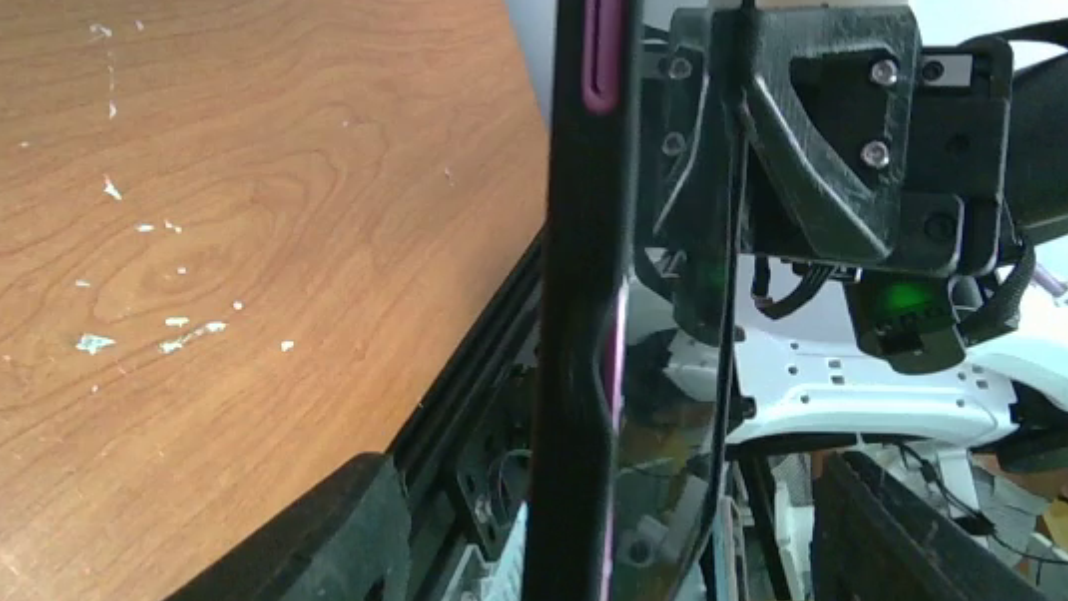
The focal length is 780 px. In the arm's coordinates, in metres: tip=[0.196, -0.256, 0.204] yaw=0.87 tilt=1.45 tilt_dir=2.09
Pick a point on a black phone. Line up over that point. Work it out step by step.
Black phone: at (647, 136)
Spot straight below the gripper: (586, 503)
Offset right in the picture: about -0.022 m (as if seen from straight overhead; perspective puts the point's pixel right of the landing spot)
Offset up in the picture: about 0.038 m
Picture right, in the arm's axes = (cos(yaw), sin(yaw)) = (cos(0.87), sin(0.87)) = (0.645, 0.764)
Picture up, in the arm's axes = (-sin(yaw), cos(yaw)) = (-0.764, 0.645)
Move = offset right * picture right + offset up * picture up = -0.022 * (0.645, 0.764) + 0.038 * (-0.764, 0.645) = (-0.043, 0.008) m
Target = tip + move = (0.196, -0.256) + (-0.043, 0.008) = (0.153, -0.248) m
Distance to move = sqrt((-0.043)^2 + 0.008^2) = 0.044 m
Lined up to begin with (within 0.02 m)? 0.044 >= 0.02, so no
